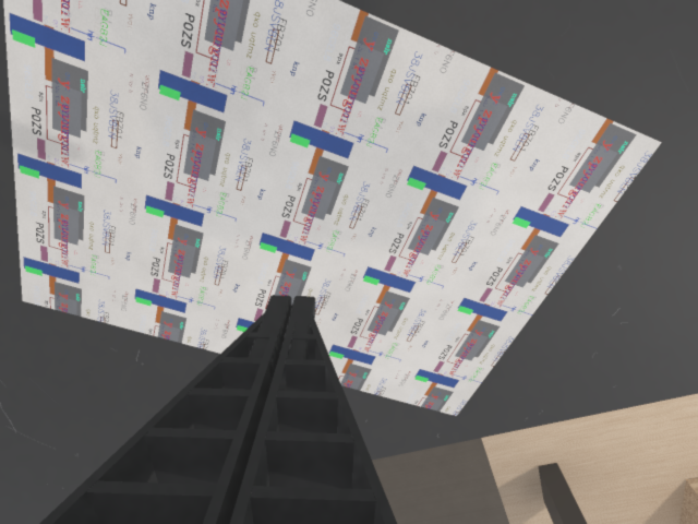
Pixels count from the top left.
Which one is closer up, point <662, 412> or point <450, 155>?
Point <450, 155>

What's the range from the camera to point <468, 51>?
17 cm

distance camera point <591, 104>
18 cm

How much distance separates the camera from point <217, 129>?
18 cm

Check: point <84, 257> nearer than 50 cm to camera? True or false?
True

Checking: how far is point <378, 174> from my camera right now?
19 cm

